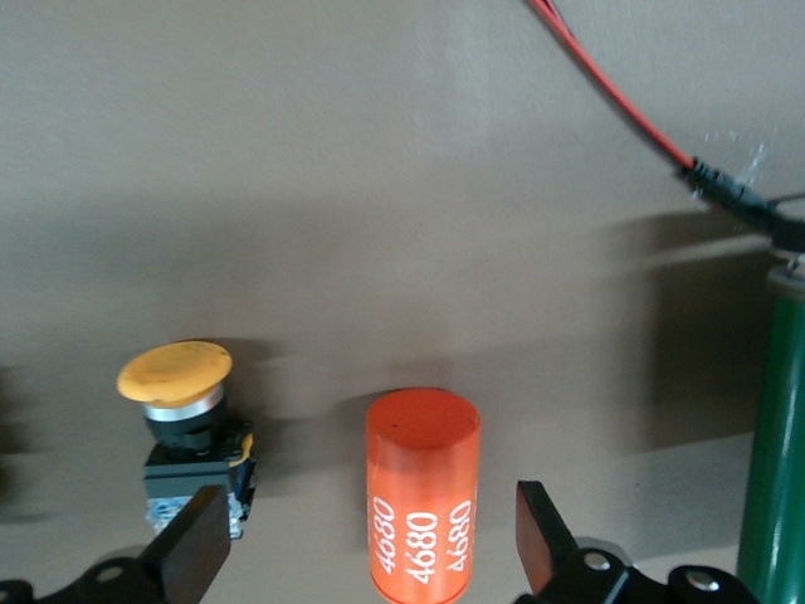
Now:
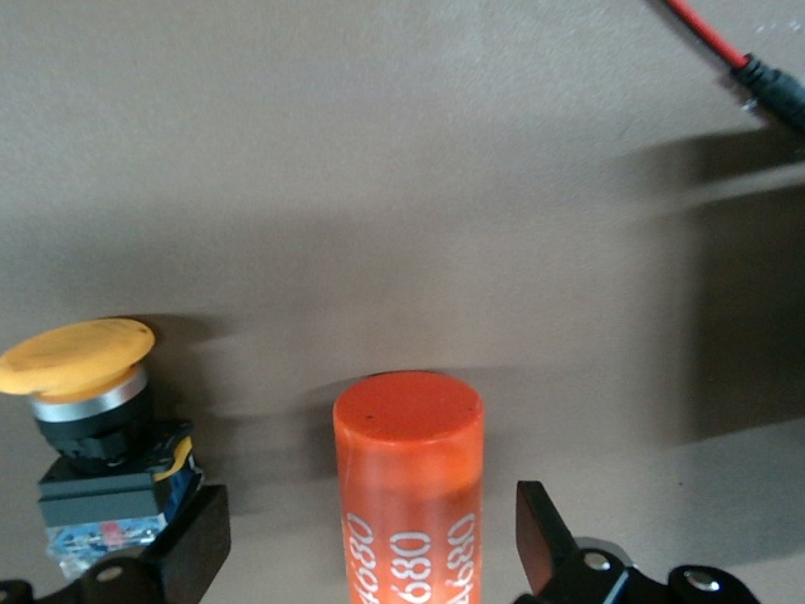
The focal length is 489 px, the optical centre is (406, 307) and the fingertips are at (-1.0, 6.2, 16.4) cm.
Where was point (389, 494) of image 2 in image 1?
[407, 483]
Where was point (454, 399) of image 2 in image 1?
[459, 413]
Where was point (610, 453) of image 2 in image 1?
[581, 458]
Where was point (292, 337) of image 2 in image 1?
[332, 359]
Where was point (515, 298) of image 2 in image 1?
[508, 334]
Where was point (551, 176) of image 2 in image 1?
[541, 242]
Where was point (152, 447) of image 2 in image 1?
[225, 441]
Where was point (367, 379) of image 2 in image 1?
[391, 394]
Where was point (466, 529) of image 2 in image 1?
[463, 512]
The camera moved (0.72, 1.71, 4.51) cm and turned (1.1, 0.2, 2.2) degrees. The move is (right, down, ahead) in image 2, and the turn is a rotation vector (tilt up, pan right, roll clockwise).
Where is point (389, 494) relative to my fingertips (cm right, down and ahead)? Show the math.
In image 1: (407, 483)
Lens distortion: small
Without the rotation = (407, 483) rotated by (-1.1, -0.2, -2.2) degrees = (412, 494)
Disparity in x = 412 − 389 = 23 px
Pixels from centre = 412 − 406 = 6 px
Depth = (focal length × move right − pixels from centre × move ahead) / disparity = (489 × 0.72 − 6 × 4.51) / 23 = (352.08 − 27.06) / 23 = 325.02 / 23 = 14.1 cm
Right of the camera = (x − centre x) × depth / focal length = (389 − 406) × 14.1 / 489 = -0.5 cm
Down from the camera = (y − centre y) × depth / focal length = (494 − 307) × 14.1 / 489 = 5.4 cm
Offset = (right, down, depth) − fingertips = (-0.5, 5.4, 14.1) − (-1.0, 6.2, 16.4) = (0.5, -0.8, -2.3) cm
Between the fingers? maybe
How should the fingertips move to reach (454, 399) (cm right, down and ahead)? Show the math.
In image 1: (459, 413)
Lens distortion: small
Without the rotation = (459, 413) rotated by (-1.1, -0.2, -2.2) degrees = (462, 421)
Disparity in y = 421 − 399 = 22 px
Pixels from centre = 421 − 307 = 114 px
Depth = (focal length × move down − pixels from centre × move ahead) / disparity = (489 × 1.71 − 114 × 4.51) / 22 = (836.19 − 514.14) / 22 = 322.05 / 22 = 14.6 cm
Right of the camera = (x − centre x) × depth / focal length = (454 − 406) × 14.6 / 489 = 1.4 cm
Down from the camera = (y − centre y) × depth / focal length = (399 − 307) × 14.6 / 489 = 2.7 cm
Offset = (right, down, depth) − fingertips = (1.4, 2.7, 14.6) − (-1.0, 6.2, 16.4) = (2.4, -3.5, -1.8) cm
Between the fingers? no
